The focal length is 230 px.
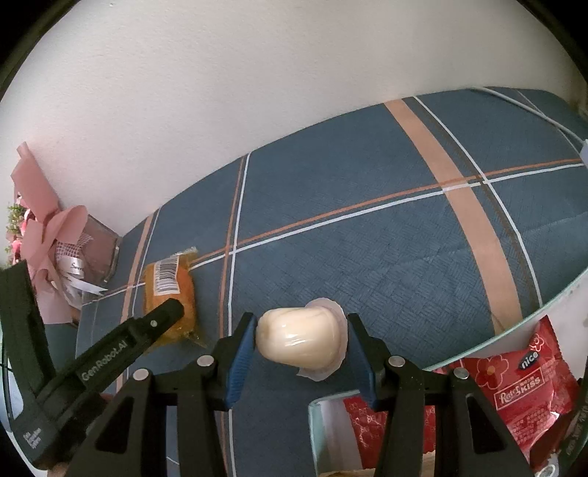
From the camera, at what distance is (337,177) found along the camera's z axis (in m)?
0.207

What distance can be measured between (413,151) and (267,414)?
0.262m

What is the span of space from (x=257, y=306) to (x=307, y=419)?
99mm

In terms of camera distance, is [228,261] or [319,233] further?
[228,261]

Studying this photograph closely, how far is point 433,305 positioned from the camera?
0.125m

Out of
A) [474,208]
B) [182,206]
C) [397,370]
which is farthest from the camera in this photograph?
[182,206]

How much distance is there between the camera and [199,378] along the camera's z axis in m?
0.062

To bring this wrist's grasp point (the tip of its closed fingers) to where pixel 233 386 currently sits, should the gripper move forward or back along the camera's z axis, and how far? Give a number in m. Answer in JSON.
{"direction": "back", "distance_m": 0.059}

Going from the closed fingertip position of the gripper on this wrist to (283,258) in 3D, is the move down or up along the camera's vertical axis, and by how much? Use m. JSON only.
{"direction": "up", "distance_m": 0.035}

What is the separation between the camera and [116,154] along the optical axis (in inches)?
10.10

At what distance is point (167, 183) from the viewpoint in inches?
12.97

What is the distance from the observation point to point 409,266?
14.3 centimetres

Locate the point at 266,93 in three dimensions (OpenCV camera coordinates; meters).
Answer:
(-0.039, -0.202, 0.226)

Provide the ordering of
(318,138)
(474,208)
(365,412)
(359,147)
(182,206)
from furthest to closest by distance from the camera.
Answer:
(182,206) → (318,138) → (359,147) → (474,208) → (365,412)

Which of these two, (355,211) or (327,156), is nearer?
(355,211)

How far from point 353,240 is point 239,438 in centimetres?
18.8

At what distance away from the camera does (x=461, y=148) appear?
159 mm

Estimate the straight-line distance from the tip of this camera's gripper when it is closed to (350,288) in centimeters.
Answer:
4.7

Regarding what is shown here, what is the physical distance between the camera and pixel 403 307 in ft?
0.438

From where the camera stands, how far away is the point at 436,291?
12.7cm

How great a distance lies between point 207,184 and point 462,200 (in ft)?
1.076

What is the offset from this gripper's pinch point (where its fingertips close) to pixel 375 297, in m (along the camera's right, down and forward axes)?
(0.051, -0.009, 0.016)

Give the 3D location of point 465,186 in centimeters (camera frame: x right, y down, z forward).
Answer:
(14.0, -5.8, 14.4)

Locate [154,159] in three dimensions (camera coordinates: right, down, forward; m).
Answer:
(-0.229, -0.155, 0.285)

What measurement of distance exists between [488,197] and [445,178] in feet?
0.139

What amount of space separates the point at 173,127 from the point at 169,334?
0.271 meters

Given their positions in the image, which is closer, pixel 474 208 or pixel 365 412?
pixel 365 412
